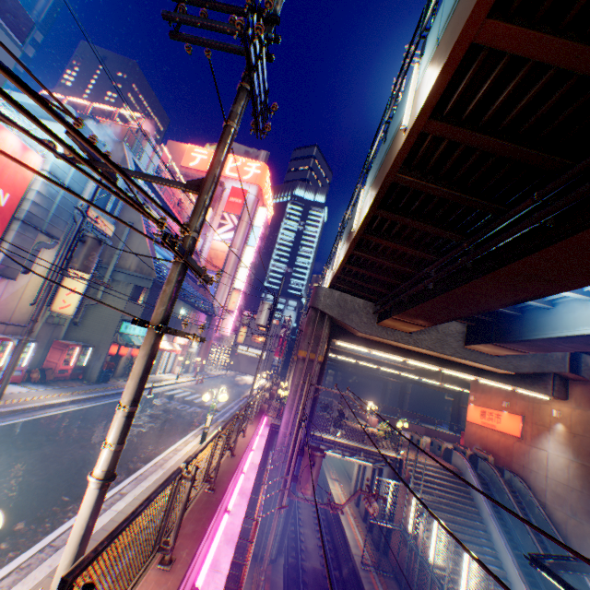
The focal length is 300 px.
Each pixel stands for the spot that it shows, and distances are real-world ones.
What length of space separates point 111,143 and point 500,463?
3843cm

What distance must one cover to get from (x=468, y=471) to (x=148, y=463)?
65.4 ft

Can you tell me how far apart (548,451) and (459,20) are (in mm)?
24721

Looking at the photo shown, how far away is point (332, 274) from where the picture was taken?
17547mm

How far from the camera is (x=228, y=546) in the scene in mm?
6121

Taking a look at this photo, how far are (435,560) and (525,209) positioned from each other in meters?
16.3

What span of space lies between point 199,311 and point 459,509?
2882 centimetres

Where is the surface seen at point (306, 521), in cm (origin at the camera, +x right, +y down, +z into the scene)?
(91, 1793, 2338)

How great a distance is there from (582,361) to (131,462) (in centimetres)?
2435

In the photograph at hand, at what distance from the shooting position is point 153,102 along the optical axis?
66.2m

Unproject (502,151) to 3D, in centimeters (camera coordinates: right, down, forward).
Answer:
(416, -287, 590)

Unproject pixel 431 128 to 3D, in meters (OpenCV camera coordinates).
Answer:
(2.76, -3.36, 5.96)

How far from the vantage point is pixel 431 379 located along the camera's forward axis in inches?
1281

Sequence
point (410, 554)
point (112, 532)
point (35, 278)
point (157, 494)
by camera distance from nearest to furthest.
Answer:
point (112, 532), point (157, 494), point (35, 278), point (410, 554)

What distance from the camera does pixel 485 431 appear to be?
25.2 m

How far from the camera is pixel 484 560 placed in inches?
605

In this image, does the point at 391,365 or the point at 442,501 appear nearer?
the point at 442,501

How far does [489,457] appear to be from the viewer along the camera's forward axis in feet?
76.4

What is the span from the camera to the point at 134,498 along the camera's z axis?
734cm

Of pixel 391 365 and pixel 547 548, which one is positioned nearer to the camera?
pixel 547 548

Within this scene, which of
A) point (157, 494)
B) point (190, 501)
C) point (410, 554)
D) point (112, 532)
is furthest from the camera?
point (410, 554)

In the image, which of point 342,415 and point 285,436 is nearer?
point 285,436

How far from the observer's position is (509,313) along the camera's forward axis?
14.2 m
